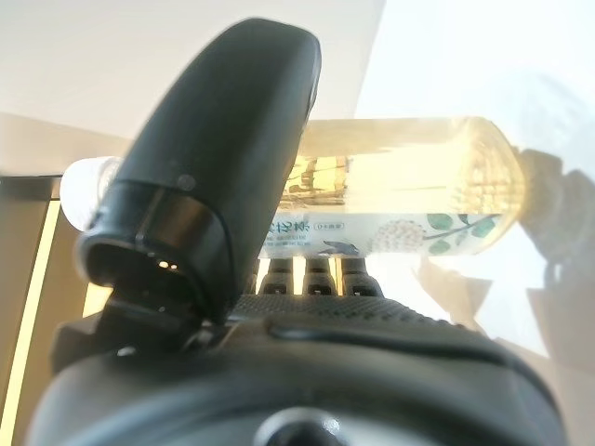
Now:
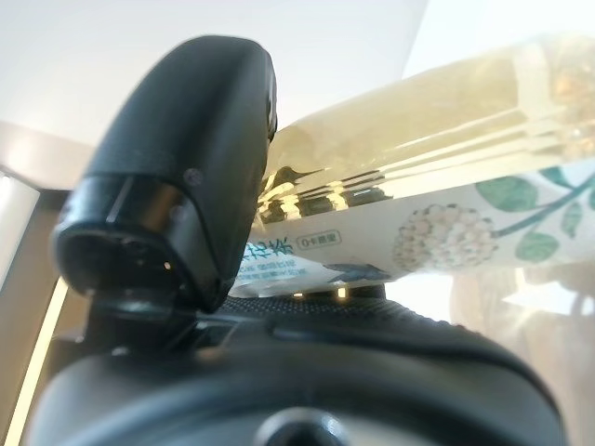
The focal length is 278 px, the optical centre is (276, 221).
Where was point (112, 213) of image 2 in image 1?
moved
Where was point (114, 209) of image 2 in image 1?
moved
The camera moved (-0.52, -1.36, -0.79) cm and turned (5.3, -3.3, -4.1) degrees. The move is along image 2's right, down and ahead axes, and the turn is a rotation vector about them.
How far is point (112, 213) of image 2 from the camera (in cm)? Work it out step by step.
Match in image 1: it moved, so can't triangulate
Depth by eye: about 4.5 cm
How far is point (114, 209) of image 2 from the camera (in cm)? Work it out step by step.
Match in image 1: it moved, so can't triangulate
Depth by eye: about 4.5 cm
